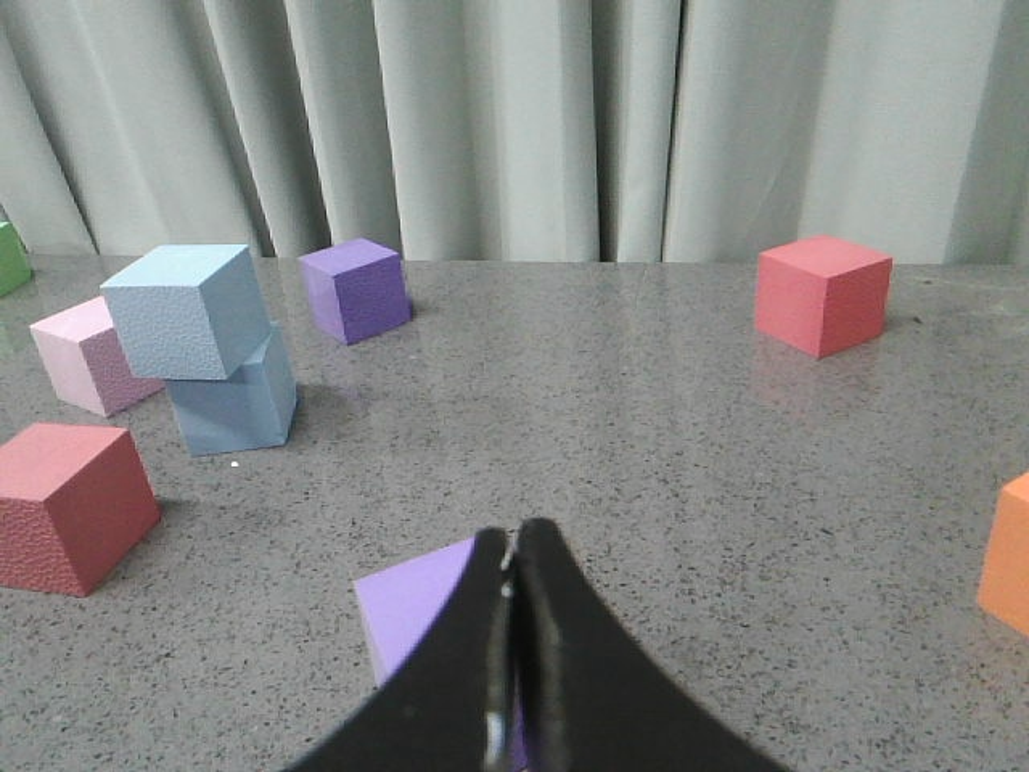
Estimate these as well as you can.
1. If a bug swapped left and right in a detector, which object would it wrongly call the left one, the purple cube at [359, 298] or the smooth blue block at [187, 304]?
The purple cube.
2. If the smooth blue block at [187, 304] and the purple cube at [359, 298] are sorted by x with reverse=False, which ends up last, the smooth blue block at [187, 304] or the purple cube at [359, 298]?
The purple cube.
